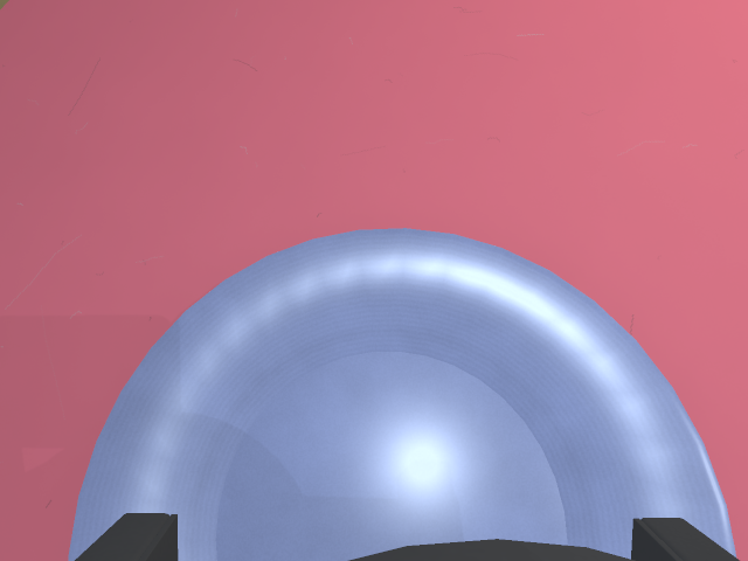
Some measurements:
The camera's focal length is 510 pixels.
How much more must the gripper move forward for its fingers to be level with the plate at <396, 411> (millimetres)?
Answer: 106mm.
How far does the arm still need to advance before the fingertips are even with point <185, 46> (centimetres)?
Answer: 19.6cm.
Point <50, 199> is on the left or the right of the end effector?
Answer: Left.
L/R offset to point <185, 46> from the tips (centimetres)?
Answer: 10.6cm left.
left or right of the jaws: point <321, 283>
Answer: Left.
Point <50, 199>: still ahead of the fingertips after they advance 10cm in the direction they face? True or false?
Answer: True.
